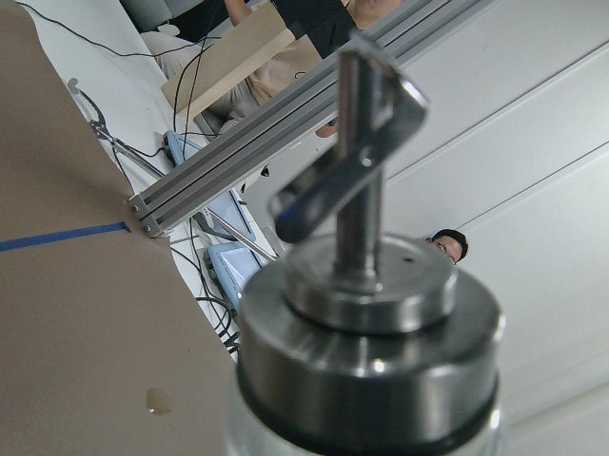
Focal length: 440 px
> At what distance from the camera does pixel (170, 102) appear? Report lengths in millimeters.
1247 mm.
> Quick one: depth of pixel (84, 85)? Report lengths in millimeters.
896 mm.
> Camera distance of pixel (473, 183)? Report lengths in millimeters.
2323 mm.
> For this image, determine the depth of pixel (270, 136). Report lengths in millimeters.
556 mm.
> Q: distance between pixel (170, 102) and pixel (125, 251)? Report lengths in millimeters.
806 mm.
